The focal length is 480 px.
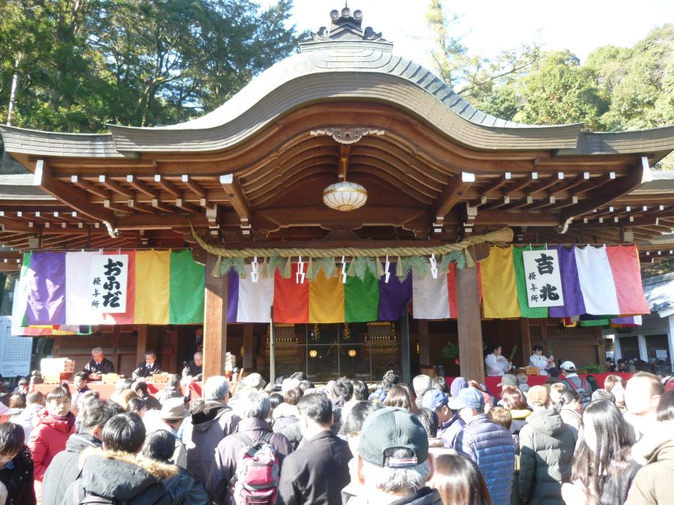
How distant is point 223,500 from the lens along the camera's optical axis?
9.98 feet

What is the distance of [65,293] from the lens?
879cm

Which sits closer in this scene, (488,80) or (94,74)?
(94,74)

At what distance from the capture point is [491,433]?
128 inches

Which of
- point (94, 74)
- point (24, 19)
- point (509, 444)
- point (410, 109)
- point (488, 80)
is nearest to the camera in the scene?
point (509, 444)

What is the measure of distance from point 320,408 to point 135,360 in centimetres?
985

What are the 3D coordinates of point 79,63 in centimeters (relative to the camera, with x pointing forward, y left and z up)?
(1747, 944, 693)

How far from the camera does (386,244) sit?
8602mm

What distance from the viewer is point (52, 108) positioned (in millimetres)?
17453

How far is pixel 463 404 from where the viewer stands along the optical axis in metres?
3.57

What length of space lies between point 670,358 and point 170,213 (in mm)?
18671

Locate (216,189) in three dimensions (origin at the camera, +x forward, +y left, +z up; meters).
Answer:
(7.39, 1.87, 0.97)

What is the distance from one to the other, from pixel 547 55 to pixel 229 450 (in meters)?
33.3

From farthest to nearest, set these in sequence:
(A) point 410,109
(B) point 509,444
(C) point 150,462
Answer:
(A) point 410,109
(B) point 509,444
(C) point 150,462

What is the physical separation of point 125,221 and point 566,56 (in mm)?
31971

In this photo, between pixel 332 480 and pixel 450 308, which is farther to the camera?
pixel 450 308

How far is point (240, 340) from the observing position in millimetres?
13242

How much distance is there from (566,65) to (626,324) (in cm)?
2109

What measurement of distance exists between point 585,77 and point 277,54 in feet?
60.4

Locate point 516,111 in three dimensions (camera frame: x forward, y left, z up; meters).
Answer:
(28.31, -10.64, 8.35)

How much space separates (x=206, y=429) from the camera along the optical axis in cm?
360

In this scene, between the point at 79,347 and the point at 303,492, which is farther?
the point at 79,347

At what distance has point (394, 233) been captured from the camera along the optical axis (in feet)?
34.1
